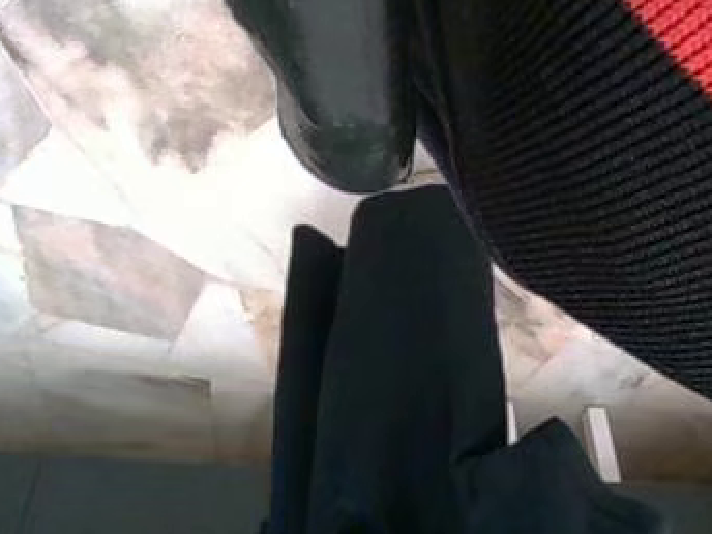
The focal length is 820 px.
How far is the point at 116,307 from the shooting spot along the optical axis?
1371 mm

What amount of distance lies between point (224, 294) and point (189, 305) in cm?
6.4

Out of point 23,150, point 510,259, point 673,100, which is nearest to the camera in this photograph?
point 673,100

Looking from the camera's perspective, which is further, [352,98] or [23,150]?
[23,150]

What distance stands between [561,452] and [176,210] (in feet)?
2.38

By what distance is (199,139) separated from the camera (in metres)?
1.10

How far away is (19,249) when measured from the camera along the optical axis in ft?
4.18

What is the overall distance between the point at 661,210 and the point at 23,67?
108.0cm

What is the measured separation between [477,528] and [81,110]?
73.4 cm

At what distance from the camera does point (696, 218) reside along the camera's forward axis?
0.06 m

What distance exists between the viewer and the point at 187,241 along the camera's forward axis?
1.25m

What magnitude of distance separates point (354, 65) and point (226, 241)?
3.911 feet

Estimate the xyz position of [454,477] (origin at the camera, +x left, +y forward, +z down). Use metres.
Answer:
(-0.082, 0.685, 0.174)

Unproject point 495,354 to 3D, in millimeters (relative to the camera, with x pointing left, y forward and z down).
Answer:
(-134, 783, 84)

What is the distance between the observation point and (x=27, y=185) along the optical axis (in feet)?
3.85

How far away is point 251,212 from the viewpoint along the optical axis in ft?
3.93

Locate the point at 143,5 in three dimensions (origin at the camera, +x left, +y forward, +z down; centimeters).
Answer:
(24.0, 95.6, -30.0)

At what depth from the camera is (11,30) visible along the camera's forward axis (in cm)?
99.0

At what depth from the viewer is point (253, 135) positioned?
109.2 centimetres

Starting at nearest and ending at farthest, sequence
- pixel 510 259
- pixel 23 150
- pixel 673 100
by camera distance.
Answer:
pixel 673 100 → pixel 510 259 → pixel 23 150

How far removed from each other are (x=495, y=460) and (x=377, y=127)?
630 millimetres

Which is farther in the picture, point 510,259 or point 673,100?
point 510,259
